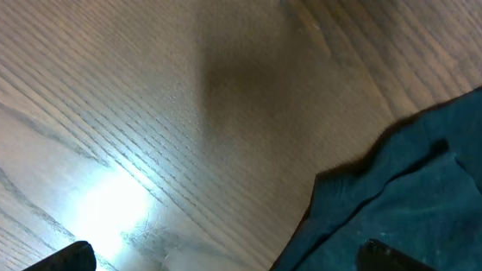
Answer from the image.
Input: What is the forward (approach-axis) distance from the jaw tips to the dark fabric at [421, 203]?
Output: 141 mm from the fingertips.
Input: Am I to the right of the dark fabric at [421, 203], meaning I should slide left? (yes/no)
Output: No
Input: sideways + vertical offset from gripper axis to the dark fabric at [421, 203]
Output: Shift 180 mm right and 80 mm down.
